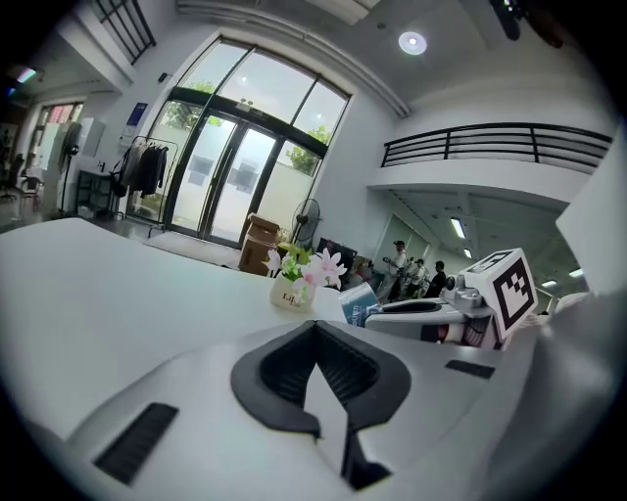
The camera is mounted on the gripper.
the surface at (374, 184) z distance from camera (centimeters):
307.8
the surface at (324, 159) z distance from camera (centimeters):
285.4
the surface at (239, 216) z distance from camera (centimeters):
268.5
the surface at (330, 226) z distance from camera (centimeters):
317.9
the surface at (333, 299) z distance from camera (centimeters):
55.9
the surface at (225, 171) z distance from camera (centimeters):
233.1
